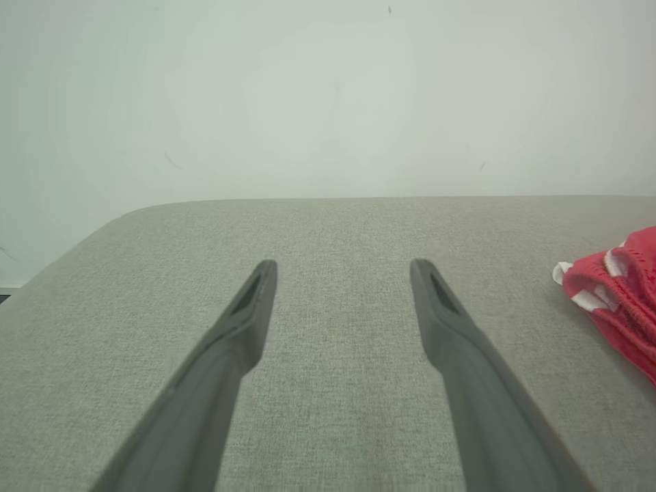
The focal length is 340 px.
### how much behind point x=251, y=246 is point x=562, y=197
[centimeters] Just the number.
10.0

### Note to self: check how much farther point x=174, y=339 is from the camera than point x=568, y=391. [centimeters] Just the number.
5.4

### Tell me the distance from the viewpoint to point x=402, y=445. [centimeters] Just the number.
17.6

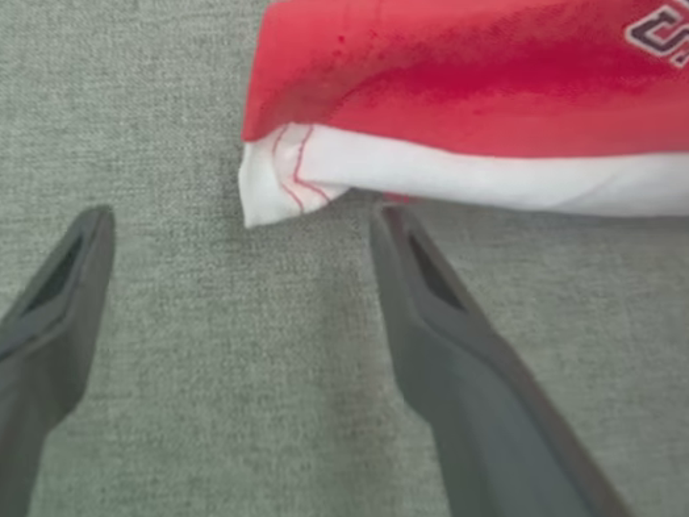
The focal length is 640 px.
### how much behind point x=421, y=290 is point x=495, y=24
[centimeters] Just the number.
3.2

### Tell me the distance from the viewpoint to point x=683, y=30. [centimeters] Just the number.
14.4

